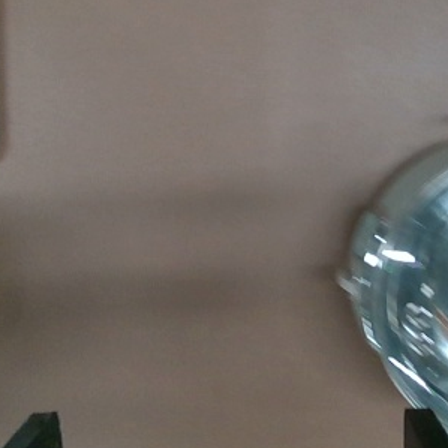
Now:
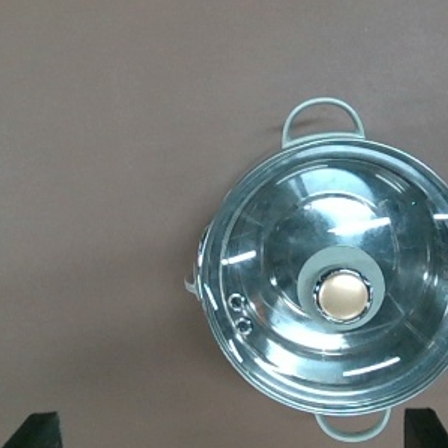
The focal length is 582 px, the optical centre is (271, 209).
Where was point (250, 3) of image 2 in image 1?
out of view
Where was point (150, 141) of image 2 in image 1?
[306, 111]
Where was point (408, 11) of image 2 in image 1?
out of view
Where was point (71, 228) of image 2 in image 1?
[201, 194]
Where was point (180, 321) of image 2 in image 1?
[305, 312]
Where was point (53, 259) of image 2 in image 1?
[175, 226]
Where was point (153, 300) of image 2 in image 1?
[279, 286]
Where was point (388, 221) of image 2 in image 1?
out of view
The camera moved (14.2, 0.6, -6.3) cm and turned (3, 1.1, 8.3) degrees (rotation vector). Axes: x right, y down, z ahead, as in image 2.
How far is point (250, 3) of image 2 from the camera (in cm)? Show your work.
In image 1: out of view, so can't triangulate
Depth ~ 61.1 cm
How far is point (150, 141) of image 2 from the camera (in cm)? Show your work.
In image 1: (306, 111)
Lens distortion: small
With the camera's turn undone = (306, 111) rotated by (-3, -1.1, -8.3) degrees = (282, 139)
Disparity in x = 282 - 150 = 132 px
Pixels from centre = 282 - 271 = 11 px
Depth = (focal length * move right - pixels from centre * move ahead) / disparity = (582 * 14.2 - 11 * (-6.3)) / 132 = (8264.4 - (-69.3)) / 132 = 8333.7 / 132 = 63.1 cm
